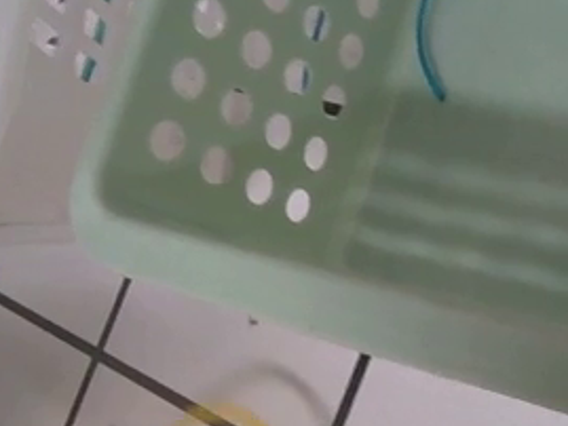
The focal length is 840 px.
- What's the depth of the point at (237, 268) in this frame (cm)? Just the number.
= 15.0
- Is the point at (178, 197) in front of the point at (362, 68), as seen from the camera?
= Yes.
- Compare the point at (512, 64) with the point at (326, 308): which one is closer to the camera?
= point at (326, 308)
- What's the depth to the point at (362, 258) (cm)? Just the number.
= 23.2
- What depth does the camera see the point at (153, 249) at (cm)? Just the number.
= 16.5
- What's the 3D distance the point at (237, 268) to the point at (178, 197) (cm)? Just the number.
= 4.9
- Estimate the true distance between the point at (512, 64) and the point at (362, 258). Measure in cm. Just the number.
= 6.6
